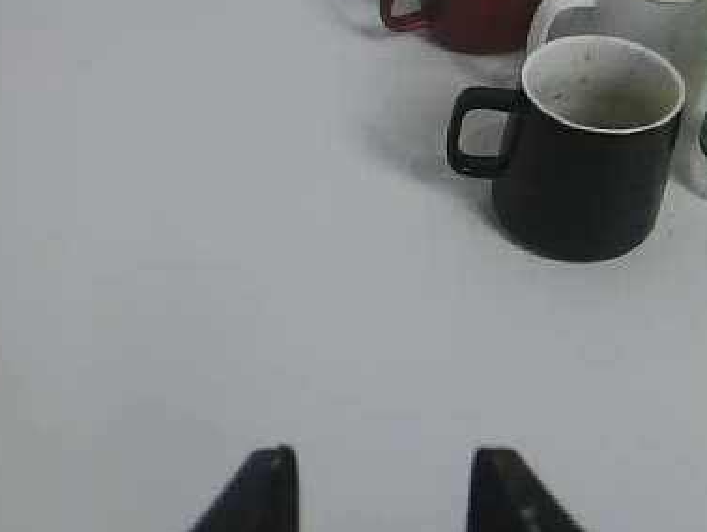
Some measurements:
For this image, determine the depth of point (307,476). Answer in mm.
It's about 393 millimeters away.
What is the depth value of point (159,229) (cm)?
Its depth is about 49.8 centimeters.
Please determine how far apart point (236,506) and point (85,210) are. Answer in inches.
Roughly 17.1 inches in a straight line.
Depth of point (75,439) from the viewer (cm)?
40.6 centimeters or so.
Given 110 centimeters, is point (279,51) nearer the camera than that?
Yes.
